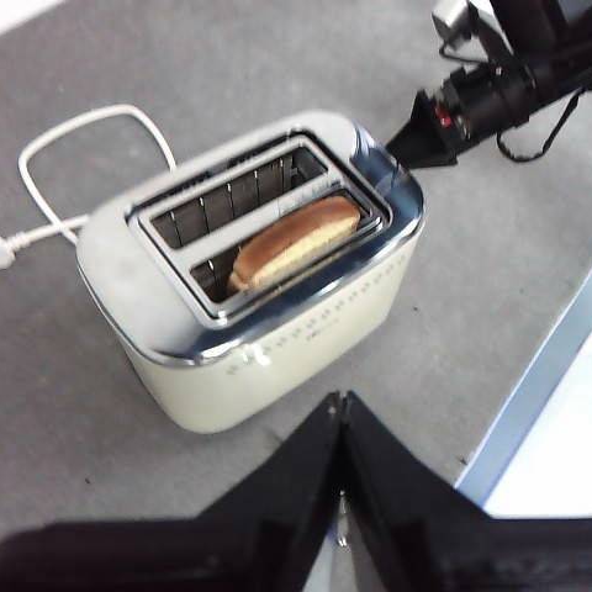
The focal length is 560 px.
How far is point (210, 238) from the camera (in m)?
0.397
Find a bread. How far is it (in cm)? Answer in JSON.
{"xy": [324, 222], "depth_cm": 40.4}
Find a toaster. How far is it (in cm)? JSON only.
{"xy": [215, 354], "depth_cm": 35.3}
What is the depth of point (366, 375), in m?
0.551
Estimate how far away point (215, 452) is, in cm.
49.7
